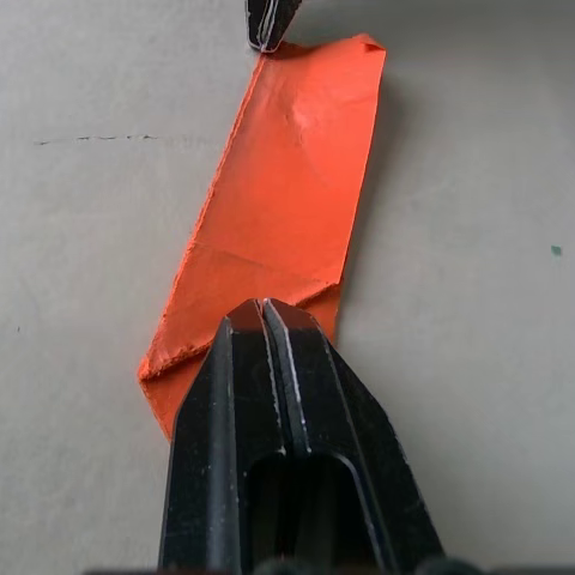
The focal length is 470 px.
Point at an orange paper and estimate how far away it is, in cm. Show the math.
Position in the image: (271, 234)
Edges: (201, 210), (343, 265)
Span in the image = √((343 - 201)² + (265 - 210)²) = 152 px
True span ≈ 3.7 cm
Depth = focal length × true span / span in the image = 470 × 3.7 / 152 = 11.4 cm
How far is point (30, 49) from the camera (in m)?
0.14
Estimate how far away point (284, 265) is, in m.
0.11
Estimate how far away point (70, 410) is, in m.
0.10
